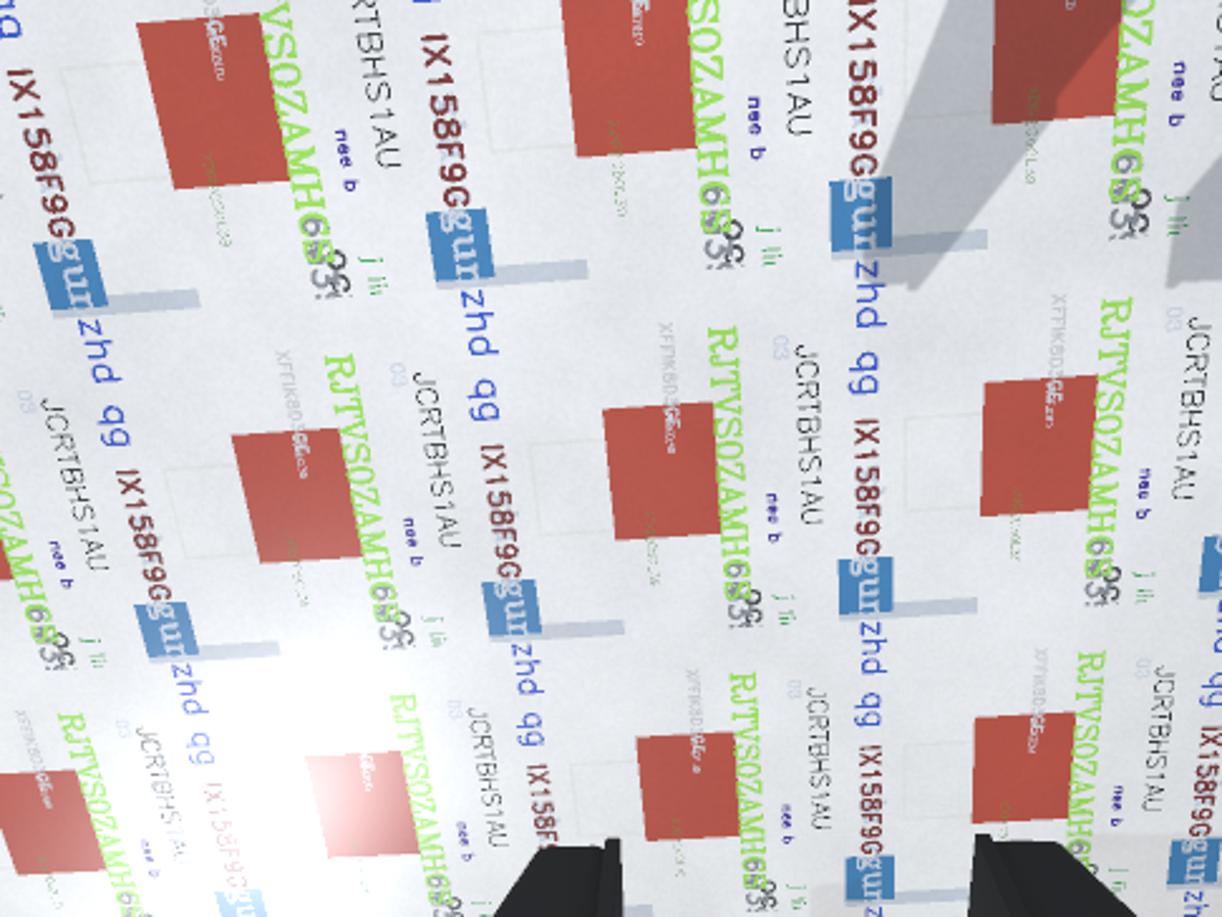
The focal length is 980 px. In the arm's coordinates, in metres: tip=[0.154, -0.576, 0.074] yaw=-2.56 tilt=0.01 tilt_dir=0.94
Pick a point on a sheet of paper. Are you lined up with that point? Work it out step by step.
Sheet of paper: pixel (739, 421)
Where the gripper would land: (753, 596)
Offset right in the image ≈ -0.003 m
Offset up in the image ≈ 0.030 m
Image right, in the arm's axes = (cos(yaw), sin(yaw)) = (cos(-2.56), sin(-2.56)) = (-0.836, -0.549)
Image up, in the arm's axes = (-sin(yaw), cos(yaw)) = (0.549, -0.836)
Move = offset right × image right + offset up × image up = -0.003 × (-0.836, -0.549) + 0.030 × (0.549, -0.836) = (0.019, -0.023) m
New position = tip + move = (0.154, -0.576) + (0.019, -0.023) = (0.173, -0.599) m
Length of the move = √(0.019² + (-0.023)²) = 0.030 m
Lined up (within 0.02 m)? 0.030 ≥ 0.02, so no
